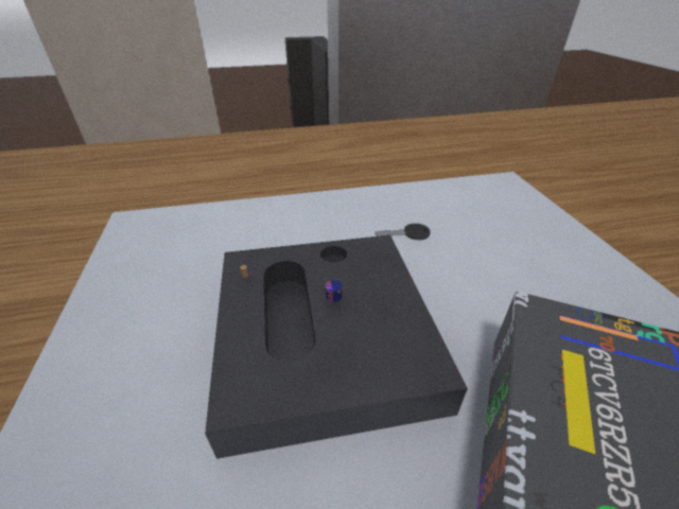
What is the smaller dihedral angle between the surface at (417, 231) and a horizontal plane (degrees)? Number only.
1
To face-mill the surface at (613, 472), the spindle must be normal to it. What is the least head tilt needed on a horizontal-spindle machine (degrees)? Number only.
90
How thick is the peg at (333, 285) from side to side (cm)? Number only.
1.2
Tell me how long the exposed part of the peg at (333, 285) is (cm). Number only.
1.0
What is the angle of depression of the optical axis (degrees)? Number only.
38
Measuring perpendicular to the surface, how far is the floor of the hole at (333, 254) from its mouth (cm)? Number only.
0.9
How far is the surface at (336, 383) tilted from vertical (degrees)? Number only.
90
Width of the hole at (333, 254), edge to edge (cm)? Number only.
2.2
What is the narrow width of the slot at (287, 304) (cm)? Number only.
3.2
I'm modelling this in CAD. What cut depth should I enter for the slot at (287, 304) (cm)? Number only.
2.2
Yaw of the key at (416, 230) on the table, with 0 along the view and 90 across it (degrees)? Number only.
70
